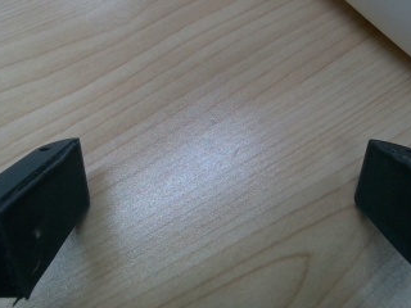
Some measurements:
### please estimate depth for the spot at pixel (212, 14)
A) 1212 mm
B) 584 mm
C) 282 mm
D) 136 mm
D) 136 mm

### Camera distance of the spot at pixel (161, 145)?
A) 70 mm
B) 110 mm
B) 110 mm

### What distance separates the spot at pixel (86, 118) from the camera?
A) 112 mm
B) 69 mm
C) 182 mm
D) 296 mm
A) 112 mm

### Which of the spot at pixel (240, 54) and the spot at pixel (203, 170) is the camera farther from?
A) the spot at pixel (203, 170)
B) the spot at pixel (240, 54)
B) the spot at pixel (240, 54)

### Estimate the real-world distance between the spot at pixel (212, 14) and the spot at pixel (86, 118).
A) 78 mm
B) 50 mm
A) 78 mm

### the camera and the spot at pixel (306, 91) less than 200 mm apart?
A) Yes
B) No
A) Yes

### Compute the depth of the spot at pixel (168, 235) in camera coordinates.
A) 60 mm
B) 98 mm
B) 98 mm

